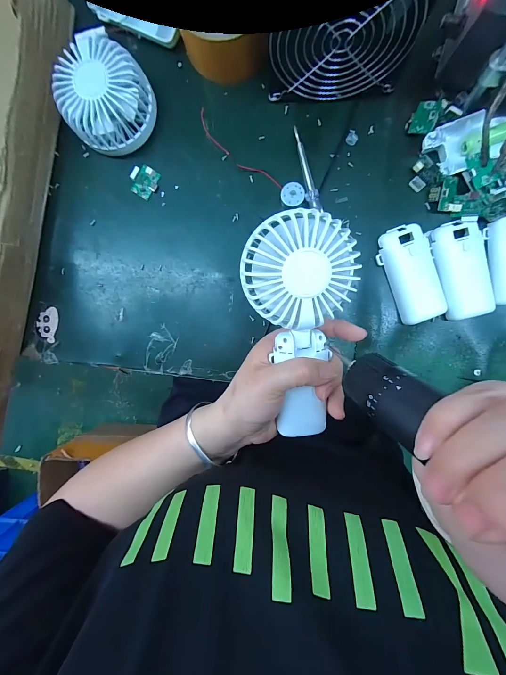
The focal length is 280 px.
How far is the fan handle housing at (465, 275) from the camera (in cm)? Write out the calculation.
Edges: (453, 221), (473, 317)
Actual size ≈ 9.6 cm
Apparent size = √((473 - 453)² + (317 - 221)²) = 98 px
Depth = focal length × actual size / apparent size = 280 × 9.6 / 98 = 27.4 cm
